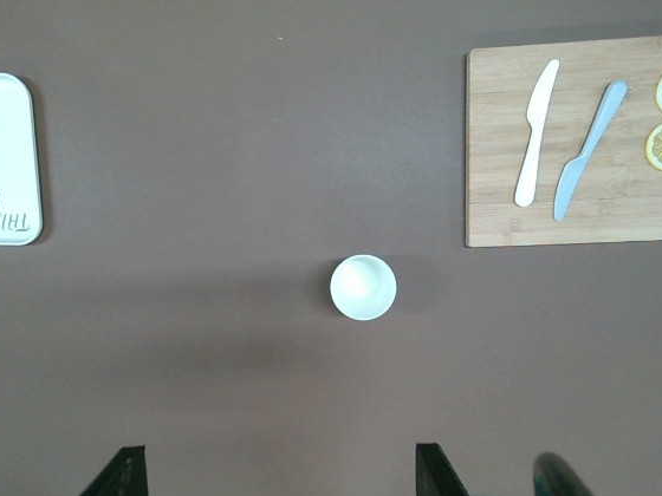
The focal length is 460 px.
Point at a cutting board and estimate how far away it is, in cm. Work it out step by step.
Pixel: (624, 200)
Edges: (572, 43), (580, 242)
Span in pixels = √((580 − 572)² + (242 − 43)²) = 199 px
Physical span ≈ 24.0 cm
Depth = focal length × physical span ÷ span in pixels = 460 × 24.0 ÷ 199 = 55.5 cm
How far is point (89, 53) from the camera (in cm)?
58.1
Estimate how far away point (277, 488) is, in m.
0.667
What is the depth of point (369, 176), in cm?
58.9
